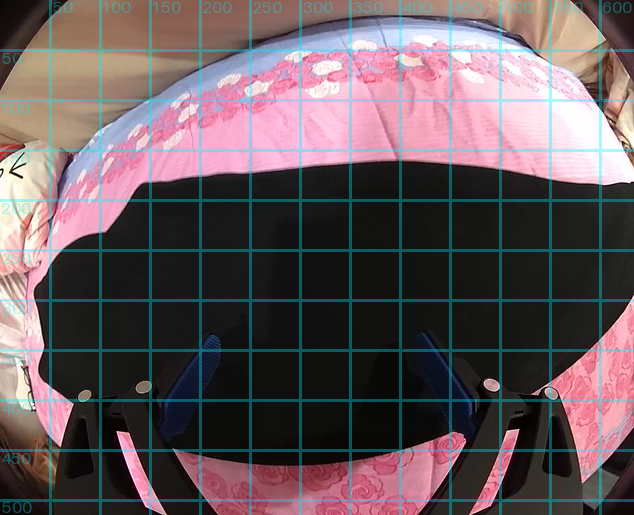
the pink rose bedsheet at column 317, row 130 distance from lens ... 21 centimetres
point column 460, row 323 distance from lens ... 13 centimetres
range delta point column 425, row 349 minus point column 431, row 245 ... -5 centimetres
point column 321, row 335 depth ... 14 centimetres
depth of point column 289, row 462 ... 13 centimetres
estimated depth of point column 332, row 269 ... 16 centimetres
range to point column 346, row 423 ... 13 centimetres
